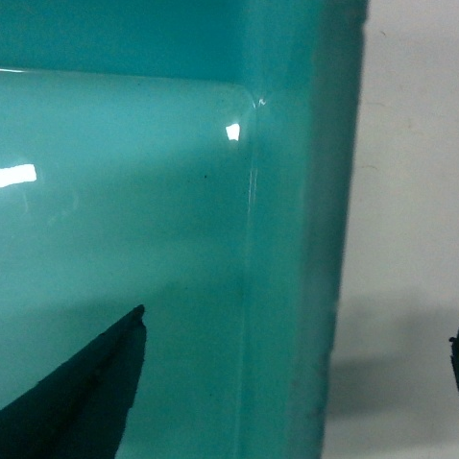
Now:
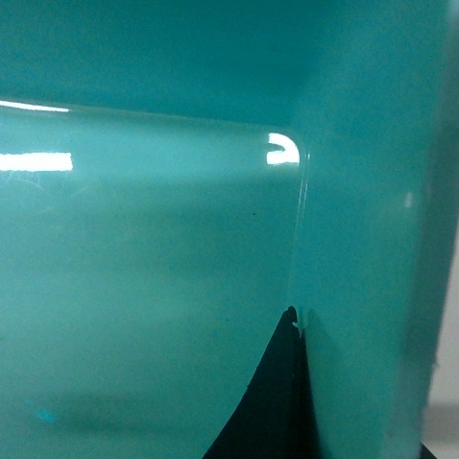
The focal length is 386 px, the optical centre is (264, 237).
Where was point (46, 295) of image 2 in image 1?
out of view
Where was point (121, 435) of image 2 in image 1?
out of view
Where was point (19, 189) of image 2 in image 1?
out of view
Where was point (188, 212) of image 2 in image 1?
[38, 316]
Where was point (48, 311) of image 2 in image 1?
out of view
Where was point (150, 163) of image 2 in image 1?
out of view
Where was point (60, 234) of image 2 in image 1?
out of view
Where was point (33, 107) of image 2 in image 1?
out of view
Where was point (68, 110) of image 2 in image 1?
out of view
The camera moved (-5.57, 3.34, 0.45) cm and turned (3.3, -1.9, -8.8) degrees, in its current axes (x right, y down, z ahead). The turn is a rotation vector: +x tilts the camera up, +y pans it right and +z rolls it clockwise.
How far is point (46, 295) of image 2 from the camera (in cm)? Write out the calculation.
Match in image 1: out of view, so can't triangulate
Depth by eye: about 14.5 cm
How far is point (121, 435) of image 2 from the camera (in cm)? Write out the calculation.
Match in image 1: out of view, so can't triangulate
Depth by eye: about 15.2 cm
